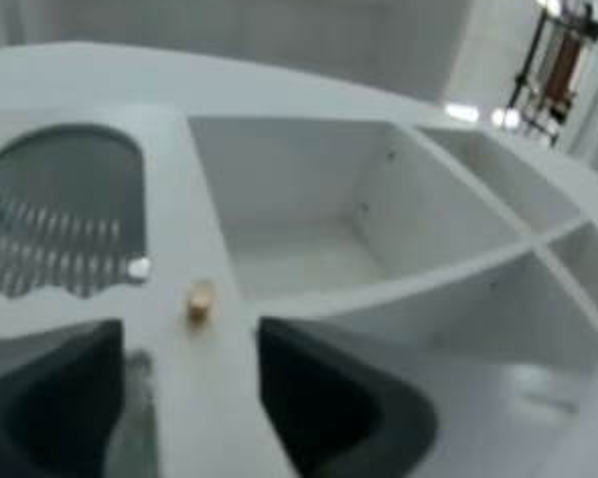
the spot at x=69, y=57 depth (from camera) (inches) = 42.6
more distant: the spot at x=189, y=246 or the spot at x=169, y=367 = spot at x=189, y=246
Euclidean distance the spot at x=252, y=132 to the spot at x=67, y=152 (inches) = 10.4
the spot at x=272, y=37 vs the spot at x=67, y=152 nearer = spot at x=67, y=152
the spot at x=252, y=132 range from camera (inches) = 16.9
